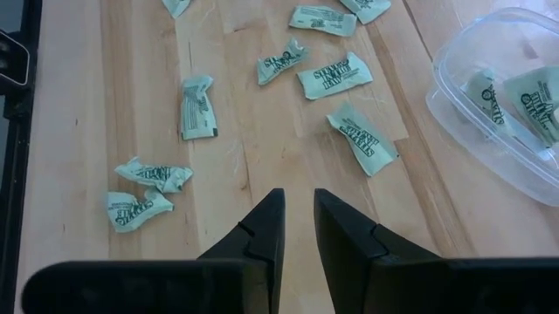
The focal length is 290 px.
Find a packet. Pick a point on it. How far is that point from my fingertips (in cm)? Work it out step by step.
Where the fingertips would meet: pixel (305, 204), depth ≈ 10.9 cm
Packet: pixel (330, 79), depth ≈ 24.2 cm
Ahead = object depth - fingertip depth = 24.2 - 10.9 = 13.3 cm
Right of the fingertips ≈ 3.5 cm
Down from the fingertips ≈ -8.3 cm
Straight-line distance = √(ahead² + right² + down²) = √(13.3² + 3.5² + (-8.3)²) = 16.1 cm
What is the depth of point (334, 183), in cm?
21.9
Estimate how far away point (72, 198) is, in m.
0.23
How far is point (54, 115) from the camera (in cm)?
25.7
